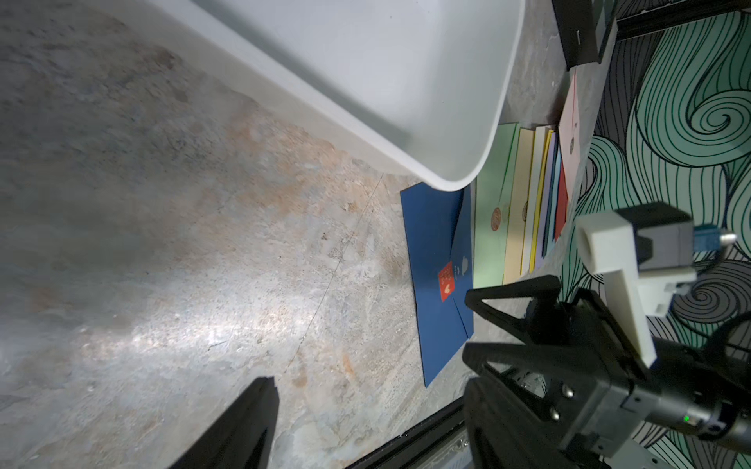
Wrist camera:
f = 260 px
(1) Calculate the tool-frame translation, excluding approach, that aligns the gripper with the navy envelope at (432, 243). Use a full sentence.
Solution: To line the gripper up with the navy envelope at (432, 243) in its own frame, it should move 6.3 centimeters right and 3.6 centimeters down.
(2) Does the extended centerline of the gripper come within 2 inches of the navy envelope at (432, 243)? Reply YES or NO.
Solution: NO
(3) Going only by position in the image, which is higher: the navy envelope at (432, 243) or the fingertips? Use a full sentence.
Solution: In the image, the navy envelope at (432, 243) appears higher than the fingertips.
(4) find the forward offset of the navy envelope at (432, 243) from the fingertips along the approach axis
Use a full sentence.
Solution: Measured along the approach axis, the fingertips are short of the navy envelope at (432, 243) by 17.3 centimeters.
